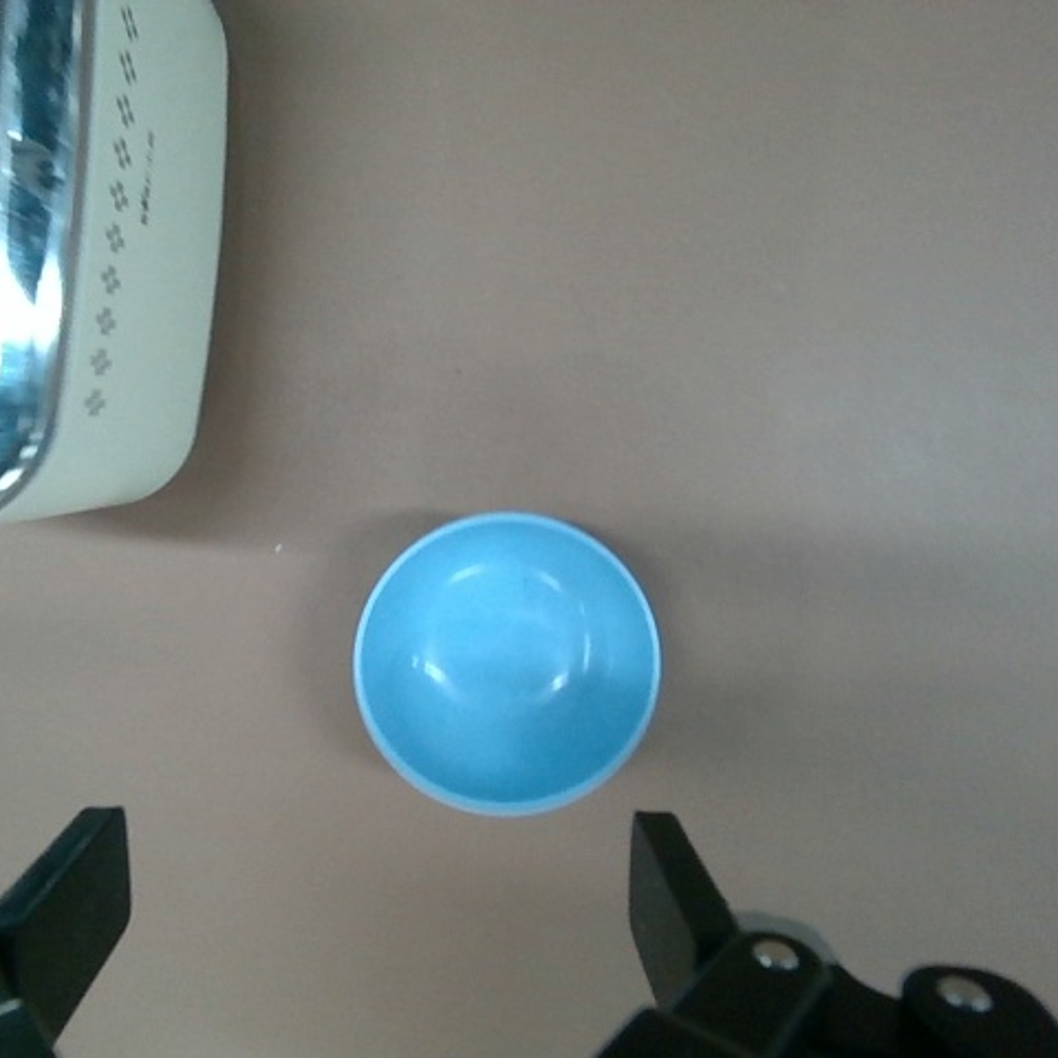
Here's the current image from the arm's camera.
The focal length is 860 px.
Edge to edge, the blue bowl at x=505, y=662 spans 13.8 cm.
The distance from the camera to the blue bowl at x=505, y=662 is 42.0 cm.
